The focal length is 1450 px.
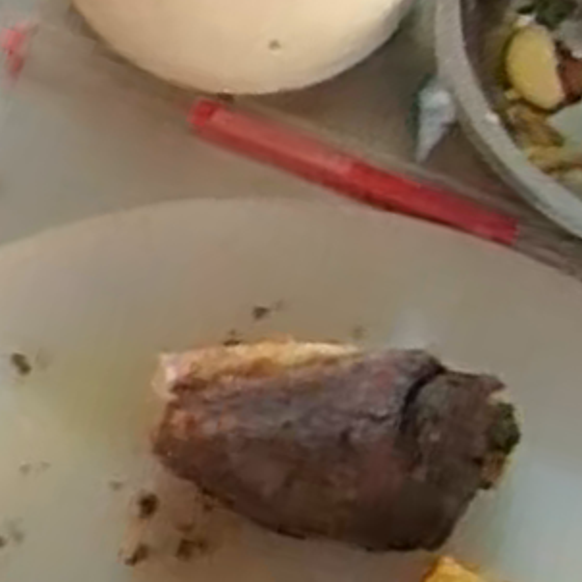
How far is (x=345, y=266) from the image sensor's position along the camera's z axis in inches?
17.38

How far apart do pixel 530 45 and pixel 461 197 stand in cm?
5.6

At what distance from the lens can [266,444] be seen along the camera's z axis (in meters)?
0.372

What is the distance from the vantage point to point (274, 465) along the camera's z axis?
0.373 meters

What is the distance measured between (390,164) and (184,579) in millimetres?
147

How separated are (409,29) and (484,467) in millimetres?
158

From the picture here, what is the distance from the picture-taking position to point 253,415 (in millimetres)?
376

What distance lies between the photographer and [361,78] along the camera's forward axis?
48.7 cm

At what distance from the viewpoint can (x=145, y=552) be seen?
1.336 ft

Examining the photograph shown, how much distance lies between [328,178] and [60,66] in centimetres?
9.6

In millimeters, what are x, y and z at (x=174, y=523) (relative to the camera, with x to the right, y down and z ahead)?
(-32, 64, 409)

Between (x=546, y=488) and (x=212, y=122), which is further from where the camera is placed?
(x=212, y=122)

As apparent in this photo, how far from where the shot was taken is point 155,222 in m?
0.443

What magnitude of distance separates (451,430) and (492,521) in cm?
4.1

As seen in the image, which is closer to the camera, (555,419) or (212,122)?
(555,419)

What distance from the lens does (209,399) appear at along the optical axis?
37.8 centimetres

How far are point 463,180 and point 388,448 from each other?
0.399 feet

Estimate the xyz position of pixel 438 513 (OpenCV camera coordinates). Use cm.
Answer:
(3.9, 5.9, 39.2)

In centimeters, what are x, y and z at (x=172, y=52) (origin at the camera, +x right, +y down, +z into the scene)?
(-3.6, -7.3, 44.1)

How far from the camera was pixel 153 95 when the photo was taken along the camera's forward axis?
470 millimetres

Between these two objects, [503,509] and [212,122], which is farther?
[212,122]
